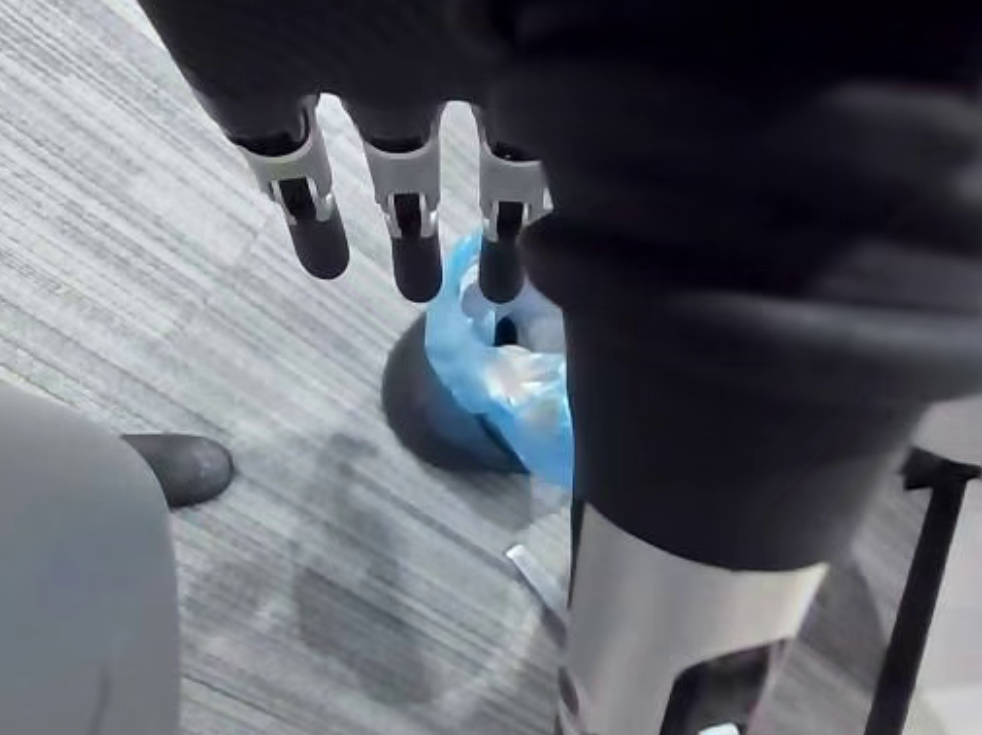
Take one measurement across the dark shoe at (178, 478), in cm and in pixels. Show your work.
True size ≈ 6.2 cm
Opposite edges: (178, 435), (178, 507)
Apparent size = 507 - 435 = 72 px
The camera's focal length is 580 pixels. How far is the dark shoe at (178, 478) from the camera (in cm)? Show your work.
Depth = focal length * true size / apparent size = 580 * 6.2 / 72 = 49.9 cm
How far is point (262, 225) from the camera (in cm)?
57.5
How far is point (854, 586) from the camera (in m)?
0.877
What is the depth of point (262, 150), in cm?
12.3
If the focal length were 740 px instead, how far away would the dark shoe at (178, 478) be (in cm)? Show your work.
Depth = focal length * true size / apparent size = 740 * 6.2 / 72 = 63.7 cm
